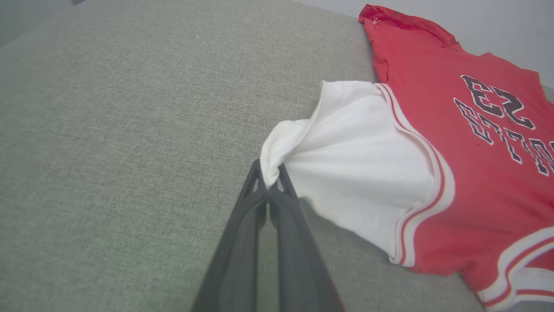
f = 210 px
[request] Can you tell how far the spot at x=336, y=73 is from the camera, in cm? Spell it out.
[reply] Twenty-two centimetres
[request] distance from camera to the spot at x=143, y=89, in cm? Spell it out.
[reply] Seventeen centimetres
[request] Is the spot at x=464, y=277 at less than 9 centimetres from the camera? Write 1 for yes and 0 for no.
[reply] 0
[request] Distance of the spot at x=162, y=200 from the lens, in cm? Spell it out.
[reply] Thirteen centimetres
